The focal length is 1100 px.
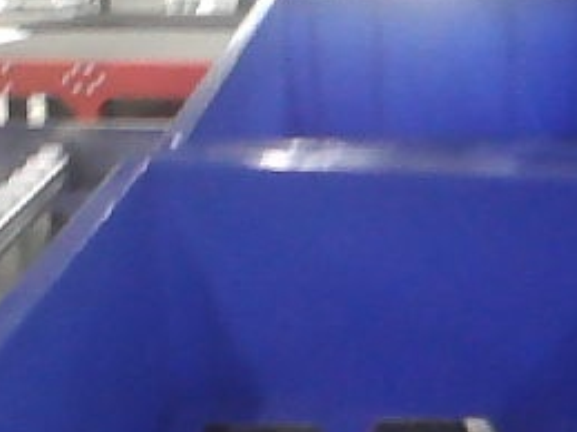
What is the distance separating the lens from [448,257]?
0.66m

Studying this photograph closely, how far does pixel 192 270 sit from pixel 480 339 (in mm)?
183

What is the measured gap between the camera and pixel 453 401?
2.268ft

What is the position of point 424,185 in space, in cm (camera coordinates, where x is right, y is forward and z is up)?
(8.0, 64.5, 1.8)

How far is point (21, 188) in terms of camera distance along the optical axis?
972 mm

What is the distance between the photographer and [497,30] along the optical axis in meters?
1.10

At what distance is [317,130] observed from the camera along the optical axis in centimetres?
115.2

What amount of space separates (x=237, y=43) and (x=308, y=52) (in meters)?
0.20

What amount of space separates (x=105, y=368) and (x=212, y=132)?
25.8 cm

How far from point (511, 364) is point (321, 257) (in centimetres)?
13.5

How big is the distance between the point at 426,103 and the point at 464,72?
1.98 inches

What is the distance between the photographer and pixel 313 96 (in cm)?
114.2

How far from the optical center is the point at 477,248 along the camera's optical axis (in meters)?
0.65

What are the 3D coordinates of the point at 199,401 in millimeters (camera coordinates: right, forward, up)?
(-57, 713, -120)

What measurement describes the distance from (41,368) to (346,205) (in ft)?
0.73

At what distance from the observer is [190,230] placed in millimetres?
677

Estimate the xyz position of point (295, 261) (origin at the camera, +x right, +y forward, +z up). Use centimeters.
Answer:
(0.4, 67.5, -2.8)

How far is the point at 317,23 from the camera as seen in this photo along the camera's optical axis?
3.672ft
